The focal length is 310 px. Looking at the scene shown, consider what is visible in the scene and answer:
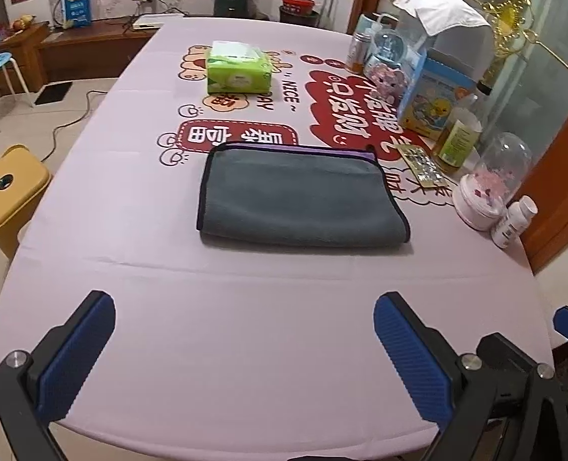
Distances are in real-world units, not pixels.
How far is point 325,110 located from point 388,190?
0.791 ft

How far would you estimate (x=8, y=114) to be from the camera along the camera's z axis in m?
1.474

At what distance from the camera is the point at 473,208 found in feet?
1.573

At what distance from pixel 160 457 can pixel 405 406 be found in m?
0.281

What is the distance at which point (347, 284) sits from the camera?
1.302ft

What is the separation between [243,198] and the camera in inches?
16.77

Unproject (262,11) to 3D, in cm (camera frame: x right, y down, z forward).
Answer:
(-10.3, -159.8, 185.5)

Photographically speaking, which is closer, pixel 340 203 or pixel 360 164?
pixel 340 203

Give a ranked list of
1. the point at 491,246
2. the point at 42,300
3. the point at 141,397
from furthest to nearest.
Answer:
the point at 491,246 > the point at 42,300 > the point at 141,397

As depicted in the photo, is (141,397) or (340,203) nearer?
(141,397)

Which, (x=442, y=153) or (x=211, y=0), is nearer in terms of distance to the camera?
(x=442, y=153)

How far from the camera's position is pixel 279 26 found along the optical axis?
900 mm

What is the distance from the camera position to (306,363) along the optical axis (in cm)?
33.0

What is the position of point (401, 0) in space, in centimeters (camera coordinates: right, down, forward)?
(38.1, -66.1, 68.4)

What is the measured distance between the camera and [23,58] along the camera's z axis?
1.392 meters

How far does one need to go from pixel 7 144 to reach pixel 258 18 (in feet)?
6.549

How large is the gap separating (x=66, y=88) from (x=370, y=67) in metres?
2.187

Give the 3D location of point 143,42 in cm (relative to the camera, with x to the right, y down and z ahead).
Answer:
(-91.1, -126.0, 163.4)

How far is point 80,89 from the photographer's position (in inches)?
67.62

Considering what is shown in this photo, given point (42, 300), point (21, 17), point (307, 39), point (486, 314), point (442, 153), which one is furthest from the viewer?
point (21, 17)

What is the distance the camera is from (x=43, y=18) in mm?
1482

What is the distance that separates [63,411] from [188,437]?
25.7 cm

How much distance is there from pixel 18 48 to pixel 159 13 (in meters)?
1.140
